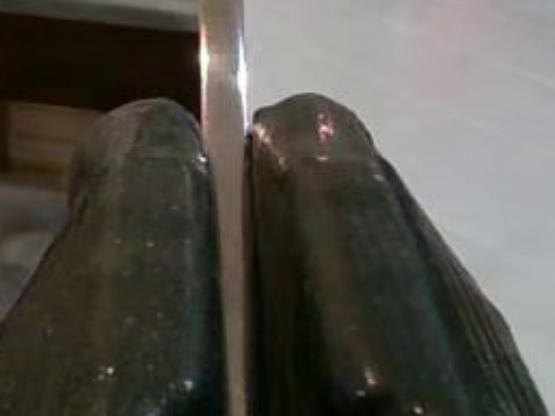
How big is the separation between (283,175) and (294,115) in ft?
0.04

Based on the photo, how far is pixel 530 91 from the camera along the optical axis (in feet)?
1.71

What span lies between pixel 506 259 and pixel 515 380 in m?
0.28

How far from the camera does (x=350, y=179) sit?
77mm

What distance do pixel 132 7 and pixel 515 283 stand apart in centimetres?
34.3

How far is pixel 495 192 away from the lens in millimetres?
391

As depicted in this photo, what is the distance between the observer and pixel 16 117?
113.5 centimetres

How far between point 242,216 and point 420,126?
1.203 feet

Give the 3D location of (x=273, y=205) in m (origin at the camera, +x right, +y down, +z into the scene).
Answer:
(-0.001, 0.000, 0.080)

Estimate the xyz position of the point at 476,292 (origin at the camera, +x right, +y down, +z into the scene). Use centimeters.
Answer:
(1.5, 0.6, 7.1)

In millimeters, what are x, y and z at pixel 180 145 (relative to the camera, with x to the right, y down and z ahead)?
(-10, -6, 85)

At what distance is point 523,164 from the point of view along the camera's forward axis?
42.2 cm

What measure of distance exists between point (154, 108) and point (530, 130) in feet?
1.30

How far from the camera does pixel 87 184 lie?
0.08m

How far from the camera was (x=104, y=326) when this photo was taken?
61mm

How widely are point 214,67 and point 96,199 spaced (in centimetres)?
3.8

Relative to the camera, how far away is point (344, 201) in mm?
74

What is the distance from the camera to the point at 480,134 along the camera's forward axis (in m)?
0.45
